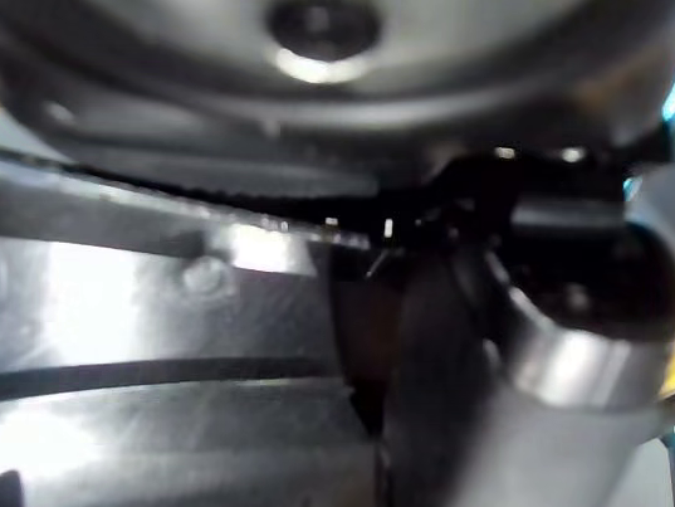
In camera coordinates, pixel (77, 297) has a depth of 7cm.
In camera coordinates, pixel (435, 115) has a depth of 6cm.
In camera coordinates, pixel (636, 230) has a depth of 4cm.
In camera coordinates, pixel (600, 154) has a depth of 5cm.
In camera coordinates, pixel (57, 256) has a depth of 7cm.
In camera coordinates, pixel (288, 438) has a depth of 10cm.
